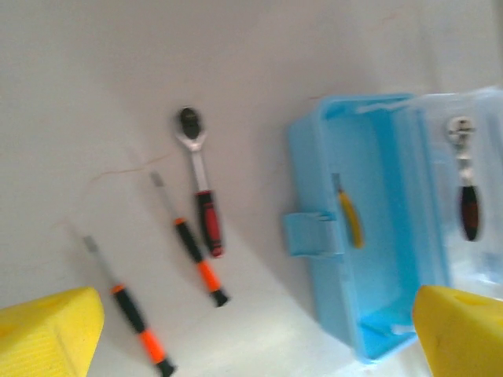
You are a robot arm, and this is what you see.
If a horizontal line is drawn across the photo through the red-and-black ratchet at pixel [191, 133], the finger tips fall below it.
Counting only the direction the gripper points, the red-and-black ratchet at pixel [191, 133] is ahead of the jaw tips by 8.6 in.
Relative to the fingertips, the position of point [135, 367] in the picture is lower.
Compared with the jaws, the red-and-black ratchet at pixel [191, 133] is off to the left.
